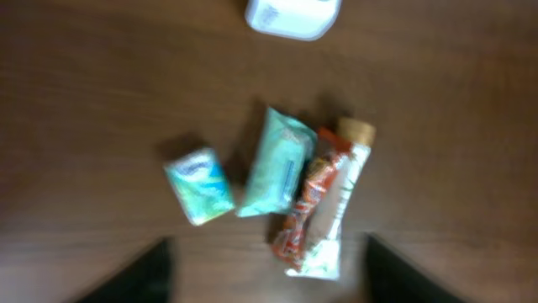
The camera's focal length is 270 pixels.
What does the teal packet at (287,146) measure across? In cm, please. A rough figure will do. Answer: roughly 6 centimetres
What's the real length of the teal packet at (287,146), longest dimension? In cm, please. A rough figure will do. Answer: roughly 12 centimetres
